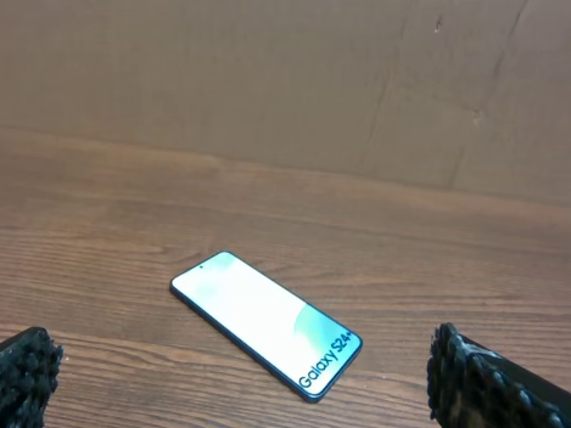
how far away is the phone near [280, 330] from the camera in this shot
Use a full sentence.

Measured from the camera, the phone near [280, 330] is 31.5 cm away.

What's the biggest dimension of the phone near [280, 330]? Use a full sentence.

The longest measurement of the phone near [280, 330] is around 15.7 cm.

